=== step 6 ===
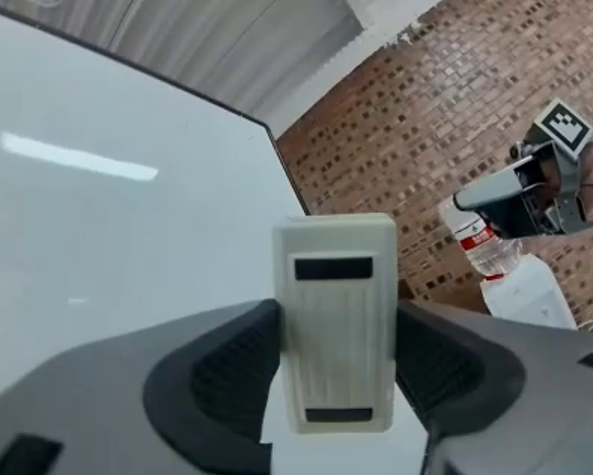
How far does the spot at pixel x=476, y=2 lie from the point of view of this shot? 716 millimeters.
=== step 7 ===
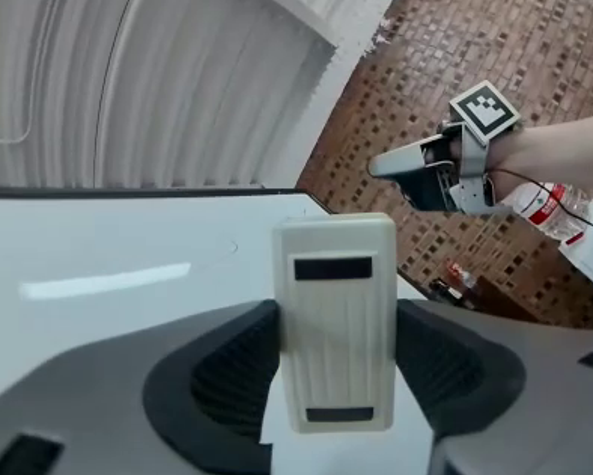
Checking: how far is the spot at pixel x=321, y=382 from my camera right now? 117 millimeters.
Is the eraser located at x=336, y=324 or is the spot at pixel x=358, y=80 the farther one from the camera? The spot at pixel x=358, y=80.
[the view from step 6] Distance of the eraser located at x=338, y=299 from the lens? 98 millimeters.
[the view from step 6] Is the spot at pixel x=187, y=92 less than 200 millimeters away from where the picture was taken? No.
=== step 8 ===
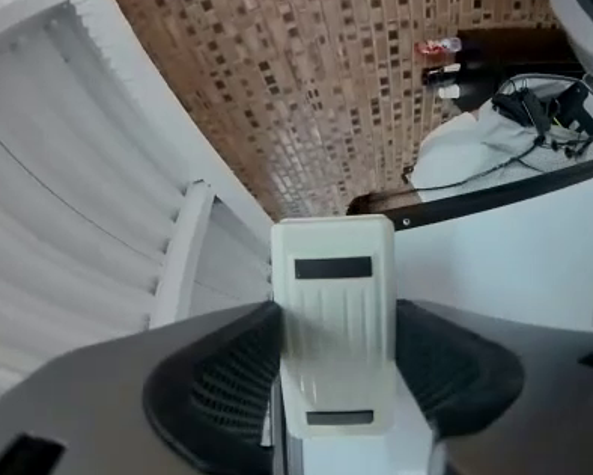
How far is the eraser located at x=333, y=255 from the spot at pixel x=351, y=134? 1329 millimeters.
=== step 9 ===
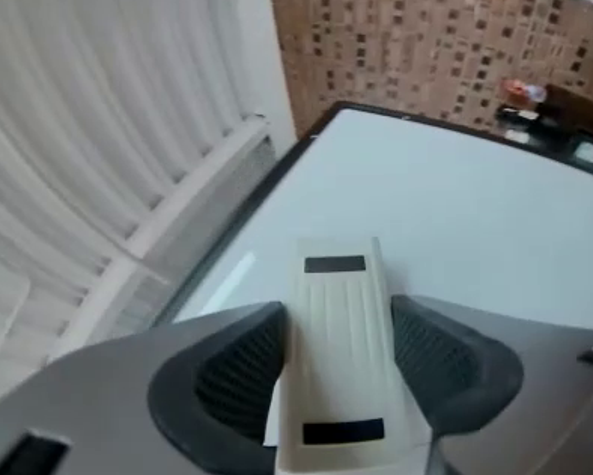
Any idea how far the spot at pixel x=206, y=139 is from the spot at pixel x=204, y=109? 233 millimeters.
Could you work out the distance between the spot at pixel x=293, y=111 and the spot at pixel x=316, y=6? 761 millimeters.
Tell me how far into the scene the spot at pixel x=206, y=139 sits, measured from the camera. 1605 millimeters.
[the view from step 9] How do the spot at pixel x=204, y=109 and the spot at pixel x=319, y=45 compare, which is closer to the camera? The spot at pixel x=319, y=45.
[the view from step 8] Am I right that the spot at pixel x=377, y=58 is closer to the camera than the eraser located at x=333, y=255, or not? No.
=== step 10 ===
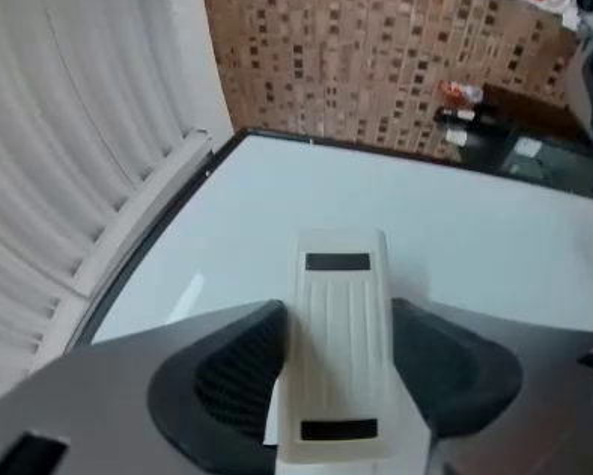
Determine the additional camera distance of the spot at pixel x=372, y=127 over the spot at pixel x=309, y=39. 305 millimeters.
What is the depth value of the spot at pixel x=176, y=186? 1623 millimeters.
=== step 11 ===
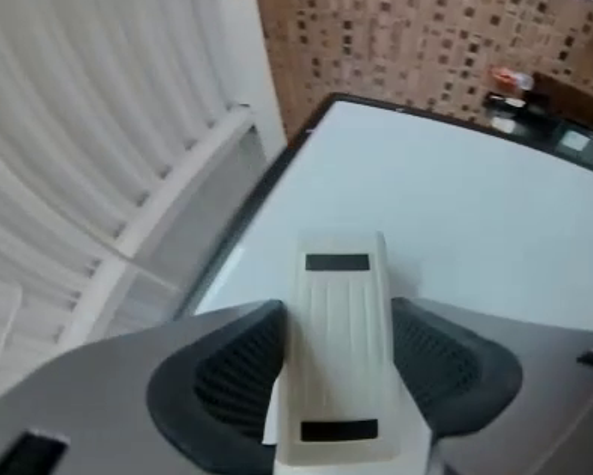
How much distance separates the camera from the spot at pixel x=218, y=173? 1991 millimeters.
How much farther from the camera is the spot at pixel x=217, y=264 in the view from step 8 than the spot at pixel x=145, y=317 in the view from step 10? 1944 millimeters.
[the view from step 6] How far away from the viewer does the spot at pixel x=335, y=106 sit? 1539 millimeters.
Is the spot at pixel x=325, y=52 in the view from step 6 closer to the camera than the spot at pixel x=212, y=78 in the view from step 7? No.
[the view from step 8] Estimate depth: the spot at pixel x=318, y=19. 668 millimeters.
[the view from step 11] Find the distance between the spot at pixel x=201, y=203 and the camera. 1937 millimeters.
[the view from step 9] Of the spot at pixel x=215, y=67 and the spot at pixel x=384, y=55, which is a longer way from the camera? The spot at pixel x=215, y=67.
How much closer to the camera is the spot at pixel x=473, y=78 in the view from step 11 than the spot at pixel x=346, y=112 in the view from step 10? 394 millimeters.
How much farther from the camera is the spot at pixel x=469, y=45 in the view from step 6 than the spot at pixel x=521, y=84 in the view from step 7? 184 millimeters.
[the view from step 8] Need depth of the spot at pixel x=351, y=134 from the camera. 1240 millimeters.
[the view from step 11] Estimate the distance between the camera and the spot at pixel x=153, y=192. 1467 millimeters.
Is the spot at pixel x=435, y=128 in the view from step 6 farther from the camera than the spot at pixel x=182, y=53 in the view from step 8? Yes.
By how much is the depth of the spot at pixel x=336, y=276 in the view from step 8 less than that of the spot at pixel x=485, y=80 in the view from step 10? 569 millimeters.
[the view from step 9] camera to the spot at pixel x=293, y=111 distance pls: 1496 millimeters.
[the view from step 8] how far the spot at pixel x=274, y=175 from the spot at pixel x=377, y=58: 1043 millimeters.
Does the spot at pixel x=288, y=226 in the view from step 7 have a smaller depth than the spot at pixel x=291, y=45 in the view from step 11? Yes.
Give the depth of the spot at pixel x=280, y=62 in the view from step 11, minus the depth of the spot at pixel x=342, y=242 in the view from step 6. 1062 millimeters.
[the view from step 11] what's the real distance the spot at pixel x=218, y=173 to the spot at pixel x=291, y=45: 1278 millimeters.
